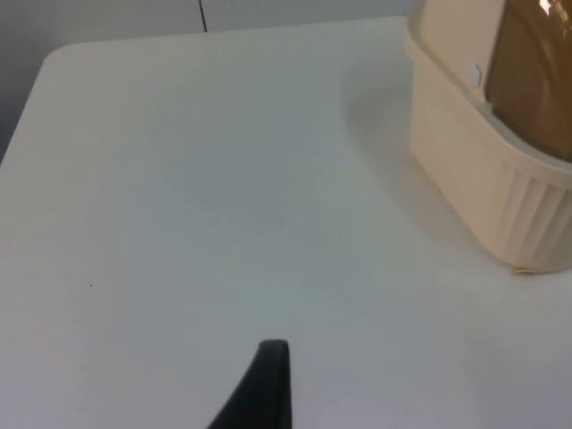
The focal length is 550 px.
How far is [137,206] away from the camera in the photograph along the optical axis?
21.41 inches

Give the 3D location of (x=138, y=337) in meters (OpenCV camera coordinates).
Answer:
(-0.123, 0.092, 0.448)

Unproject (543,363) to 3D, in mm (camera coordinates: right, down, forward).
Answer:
(191, 104, 415)

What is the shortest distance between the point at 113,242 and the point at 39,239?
0.237 ft

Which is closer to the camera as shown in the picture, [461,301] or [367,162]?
[461,301]

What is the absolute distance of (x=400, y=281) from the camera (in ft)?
1.542

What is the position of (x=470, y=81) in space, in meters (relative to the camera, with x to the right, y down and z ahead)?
(0.142, -0.112, 0.434)

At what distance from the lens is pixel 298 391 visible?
0.411 meters

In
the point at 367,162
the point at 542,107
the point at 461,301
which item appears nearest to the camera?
the point at 542,107

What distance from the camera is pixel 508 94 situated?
1.343 ft

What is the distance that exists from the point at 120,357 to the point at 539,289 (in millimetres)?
345

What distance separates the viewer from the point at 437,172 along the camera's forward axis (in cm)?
52.7

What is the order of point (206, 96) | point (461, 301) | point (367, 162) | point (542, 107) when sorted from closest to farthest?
1. point (542, 107)
2. point (461, 301)
3. point (367, 162)
4. point (206, 96)

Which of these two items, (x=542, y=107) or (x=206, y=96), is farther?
(x=206, y=96)

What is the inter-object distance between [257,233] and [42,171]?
25.2 cm

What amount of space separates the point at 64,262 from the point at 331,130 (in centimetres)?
30.4

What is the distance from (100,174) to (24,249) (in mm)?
109

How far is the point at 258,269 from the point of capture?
0.486 meters

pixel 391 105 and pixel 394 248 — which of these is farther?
pixel 391 105

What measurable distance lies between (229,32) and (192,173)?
0.892 feet

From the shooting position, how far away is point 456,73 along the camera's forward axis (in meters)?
0.448

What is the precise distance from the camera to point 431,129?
0.506 meters

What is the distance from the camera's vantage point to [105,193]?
55.8 cm
